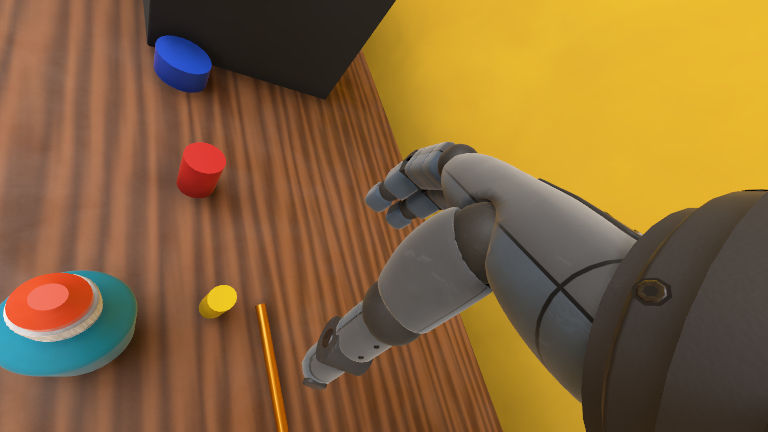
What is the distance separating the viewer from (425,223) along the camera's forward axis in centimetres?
8.1

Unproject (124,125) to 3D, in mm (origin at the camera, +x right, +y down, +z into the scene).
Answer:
(-257, -90, 268)

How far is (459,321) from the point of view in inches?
18.66

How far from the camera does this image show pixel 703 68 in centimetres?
46.7

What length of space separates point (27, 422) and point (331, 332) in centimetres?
23.0

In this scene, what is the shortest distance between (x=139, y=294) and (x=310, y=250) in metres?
0.16

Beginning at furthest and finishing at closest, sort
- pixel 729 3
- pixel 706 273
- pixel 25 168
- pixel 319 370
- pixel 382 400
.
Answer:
pixel 729 3
pixel 382 400
pixel 25 168
pixel 319 370
pixel 706 273

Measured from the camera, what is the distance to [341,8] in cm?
34.2

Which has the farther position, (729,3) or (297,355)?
(729,3)

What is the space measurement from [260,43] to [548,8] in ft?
2.17

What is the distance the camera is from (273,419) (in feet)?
0.82

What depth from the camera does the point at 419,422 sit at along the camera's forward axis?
1.130 feet

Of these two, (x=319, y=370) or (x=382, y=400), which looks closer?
(x=319, y=370)

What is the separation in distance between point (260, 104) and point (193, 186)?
0.587ft

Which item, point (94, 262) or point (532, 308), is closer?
point (532, 308)

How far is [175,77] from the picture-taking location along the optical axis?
0.997ft

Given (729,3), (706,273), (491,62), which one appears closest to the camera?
(706,273)

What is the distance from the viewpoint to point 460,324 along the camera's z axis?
1.550 feet

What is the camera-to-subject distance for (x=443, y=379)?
39.8 centimetres

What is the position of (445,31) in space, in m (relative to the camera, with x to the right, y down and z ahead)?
(0.188, -0.563, 0.824)

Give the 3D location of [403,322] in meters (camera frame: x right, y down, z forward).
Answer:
(0.006, 0.032, 0.081)

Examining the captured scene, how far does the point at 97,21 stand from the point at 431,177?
41.6 centimetres

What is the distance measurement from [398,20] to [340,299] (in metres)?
1.01
